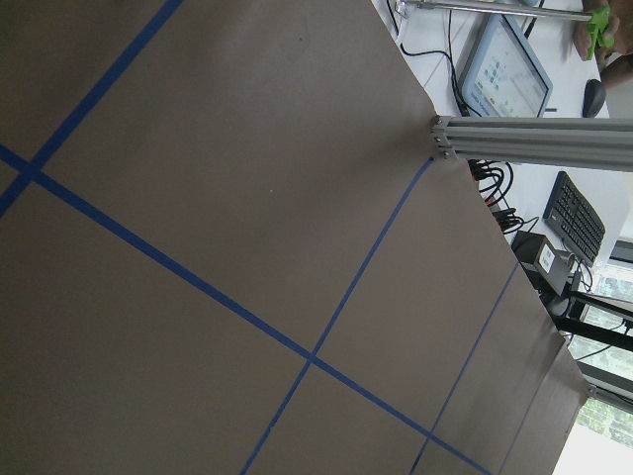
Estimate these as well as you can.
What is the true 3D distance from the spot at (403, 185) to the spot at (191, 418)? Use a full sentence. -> As the crow flies, the spot at (403, 185) to the spot at (191, 418) is 420 mm.
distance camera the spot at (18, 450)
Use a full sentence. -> The distance from the camera to the spot at (18, 450) is 412 mm.
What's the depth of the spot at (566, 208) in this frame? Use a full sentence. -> In camera coordinates, the spot at (566, 208) has a depth of 1281 mm.
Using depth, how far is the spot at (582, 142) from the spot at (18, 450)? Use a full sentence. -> The vector from the spot at (582, 142) to the spot at (18, 450) has a length of 676 mm.
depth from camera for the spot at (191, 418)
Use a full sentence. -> Along the camera's viewing axis, the spot at (191, 418) is 522 mm out.
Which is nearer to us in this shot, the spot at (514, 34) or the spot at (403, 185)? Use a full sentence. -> Looking at the spot at (514, 34) and the spot at (403, 185), the camera sits closer to the spot at (403, 185).
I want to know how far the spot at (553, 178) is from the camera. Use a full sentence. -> The camera sees the spot at (553, 178) at a depth of 1212 mm.
